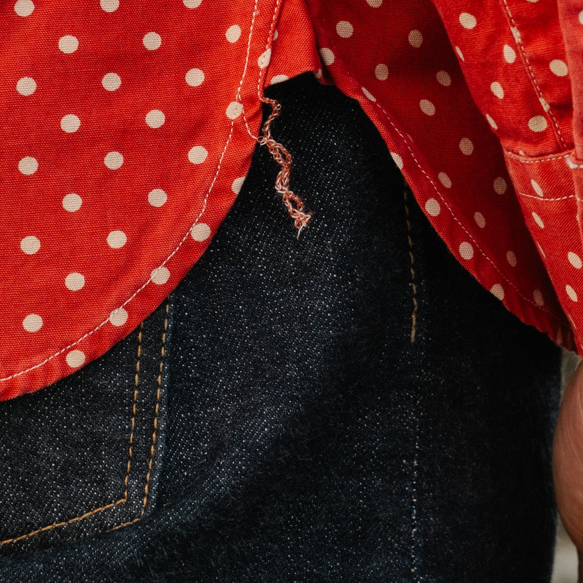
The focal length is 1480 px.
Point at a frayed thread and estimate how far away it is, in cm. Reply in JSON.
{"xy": [284, 167], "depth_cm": 51.2}
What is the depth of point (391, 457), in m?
0.544
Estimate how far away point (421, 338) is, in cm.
54.8
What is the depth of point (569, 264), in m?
0.497
